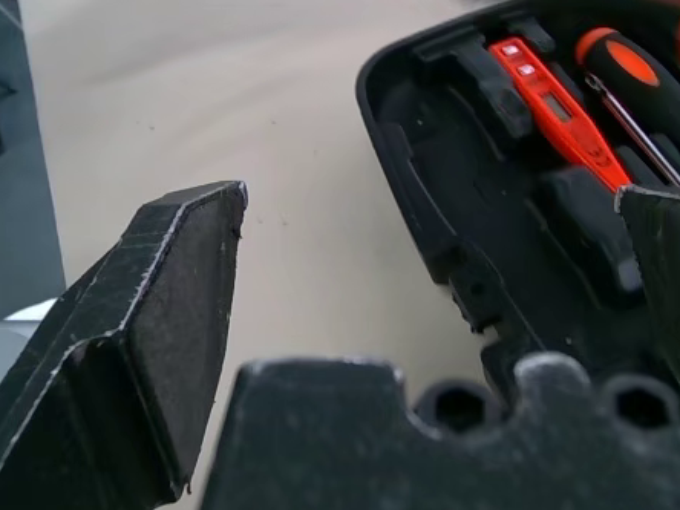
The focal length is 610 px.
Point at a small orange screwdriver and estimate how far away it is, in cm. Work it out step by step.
Location: (545, 101)
Edges: (539, 129), (576, 102)
Apparent size = sqrt((576 - 539)**2 + (129 - 102)**2) = 46 px
Real size ~ 1.9 cm
Depth = focal length * real size / apparent size = 610 * 1.9 / 46 = 25.2 cm
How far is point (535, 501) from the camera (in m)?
0.040
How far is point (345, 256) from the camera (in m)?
0.237
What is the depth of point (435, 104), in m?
0.270
